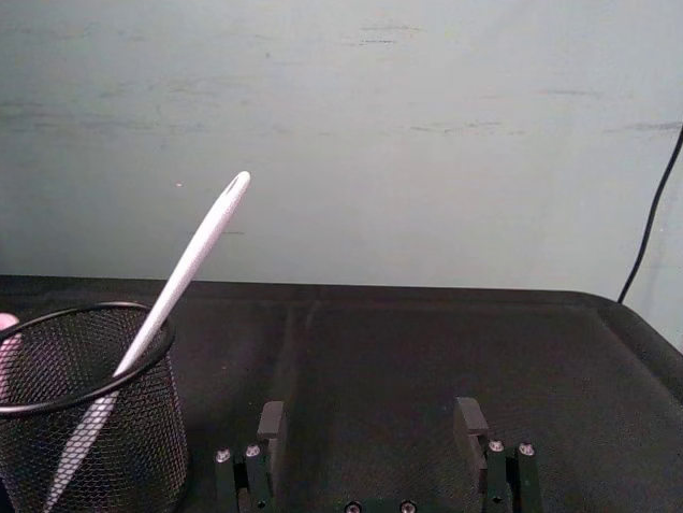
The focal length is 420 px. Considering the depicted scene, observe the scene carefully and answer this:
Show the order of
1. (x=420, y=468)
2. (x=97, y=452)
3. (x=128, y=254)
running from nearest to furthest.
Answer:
(x=97, y=452), (x=420, y=468), (x=128, y=254)

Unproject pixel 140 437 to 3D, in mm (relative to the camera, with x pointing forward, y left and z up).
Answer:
(194, 93, -84)

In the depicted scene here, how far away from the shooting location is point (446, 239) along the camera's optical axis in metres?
0.773

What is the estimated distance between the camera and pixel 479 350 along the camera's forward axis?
0.377 m

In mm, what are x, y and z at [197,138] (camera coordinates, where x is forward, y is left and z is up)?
(728, 249, 204)

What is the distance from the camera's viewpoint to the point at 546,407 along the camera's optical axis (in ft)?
1.051

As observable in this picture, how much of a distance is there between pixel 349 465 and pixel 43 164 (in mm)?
799

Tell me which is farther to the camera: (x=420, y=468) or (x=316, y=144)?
(x=316, y=144)

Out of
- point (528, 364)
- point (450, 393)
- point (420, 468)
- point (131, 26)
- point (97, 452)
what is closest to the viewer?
point (97, 452)

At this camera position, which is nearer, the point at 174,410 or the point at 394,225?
the point at 174,410

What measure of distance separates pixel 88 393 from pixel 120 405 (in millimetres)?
17

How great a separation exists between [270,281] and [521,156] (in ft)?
1.656

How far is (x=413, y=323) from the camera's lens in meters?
0.408

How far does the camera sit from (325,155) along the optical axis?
726 mm

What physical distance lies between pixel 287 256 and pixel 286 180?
147 millimetres

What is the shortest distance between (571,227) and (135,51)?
0.798m

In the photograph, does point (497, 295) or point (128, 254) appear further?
point (128, 254)

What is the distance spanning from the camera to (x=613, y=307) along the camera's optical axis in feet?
1.439

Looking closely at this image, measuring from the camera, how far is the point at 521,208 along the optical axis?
74.2 centimetres

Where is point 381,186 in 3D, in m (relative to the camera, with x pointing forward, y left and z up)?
(0.742, -0.070, 0.122)

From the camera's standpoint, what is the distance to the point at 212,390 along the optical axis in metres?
0.324

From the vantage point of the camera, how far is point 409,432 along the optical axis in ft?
0.963

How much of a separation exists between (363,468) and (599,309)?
1.033 ft
